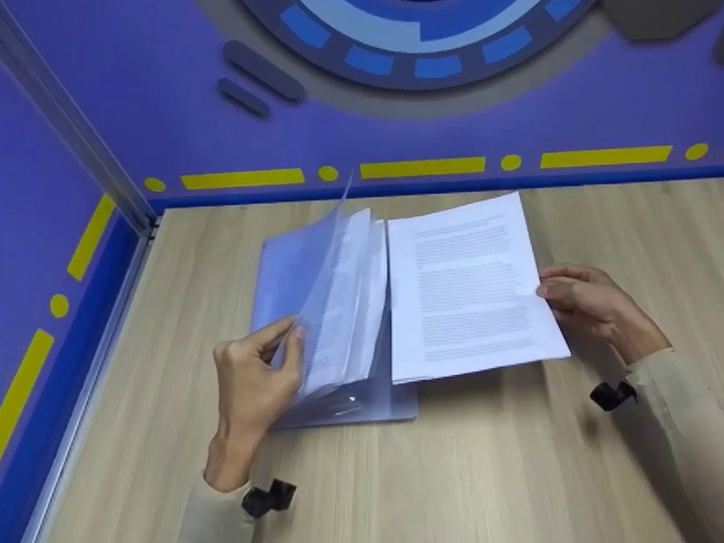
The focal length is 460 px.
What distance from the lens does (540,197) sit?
2.621 ft

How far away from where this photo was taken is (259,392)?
0.452 m

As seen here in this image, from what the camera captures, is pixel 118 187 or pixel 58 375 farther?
pixel 118 187

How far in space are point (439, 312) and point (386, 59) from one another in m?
0.364

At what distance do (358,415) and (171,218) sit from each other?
0.528 meters

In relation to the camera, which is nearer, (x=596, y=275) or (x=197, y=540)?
(x=197, y=540)

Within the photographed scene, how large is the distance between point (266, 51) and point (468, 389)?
543 mm

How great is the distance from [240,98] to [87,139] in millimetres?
260

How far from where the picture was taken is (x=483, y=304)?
24.23 inches

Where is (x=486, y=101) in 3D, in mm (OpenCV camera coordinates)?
(194, -264, 700)

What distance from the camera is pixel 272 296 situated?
71.8 cm

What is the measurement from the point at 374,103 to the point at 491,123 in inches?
7.56

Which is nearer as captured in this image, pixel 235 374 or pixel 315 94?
pixel 235 374

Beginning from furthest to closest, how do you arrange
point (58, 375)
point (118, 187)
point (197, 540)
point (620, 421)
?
point (118, 187) → point (58, 375) → point (620, 421) → point (197, 540)

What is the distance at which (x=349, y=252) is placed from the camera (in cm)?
67.7

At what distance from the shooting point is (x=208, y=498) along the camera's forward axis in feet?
1.424

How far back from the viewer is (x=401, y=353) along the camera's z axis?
582mm

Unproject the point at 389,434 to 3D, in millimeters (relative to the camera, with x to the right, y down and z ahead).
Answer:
(37, 216, 599)

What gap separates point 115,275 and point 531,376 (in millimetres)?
726

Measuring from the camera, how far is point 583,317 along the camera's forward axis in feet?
1.970

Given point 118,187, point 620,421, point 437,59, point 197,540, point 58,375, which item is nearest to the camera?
point 197,540

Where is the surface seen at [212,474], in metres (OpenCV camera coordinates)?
(-0.143, 0.197, 0.451)

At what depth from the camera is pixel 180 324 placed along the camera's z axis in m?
0.737
